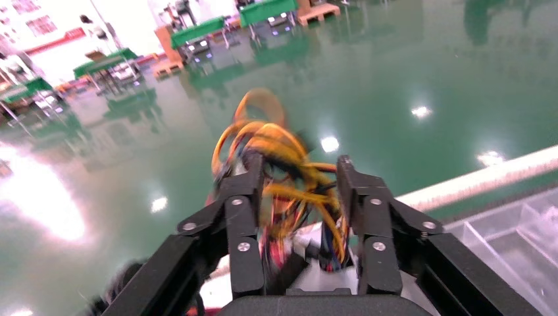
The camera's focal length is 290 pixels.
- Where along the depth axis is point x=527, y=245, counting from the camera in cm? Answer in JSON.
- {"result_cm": 35.3}
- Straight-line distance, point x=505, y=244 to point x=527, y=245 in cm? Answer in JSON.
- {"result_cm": 2.3}
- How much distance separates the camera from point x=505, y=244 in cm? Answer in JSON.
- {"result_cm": 36.2}
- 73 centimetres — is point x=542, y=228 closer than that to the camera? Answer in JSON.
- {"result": true}
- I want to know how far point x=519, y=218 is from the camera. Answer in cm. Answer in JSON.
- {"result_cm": 36.4}
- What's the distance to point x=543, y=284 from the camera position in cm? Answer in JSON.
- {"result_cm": 31.8}
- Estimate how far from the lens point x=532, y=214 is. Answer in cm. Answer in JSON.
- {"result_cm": 35.4}
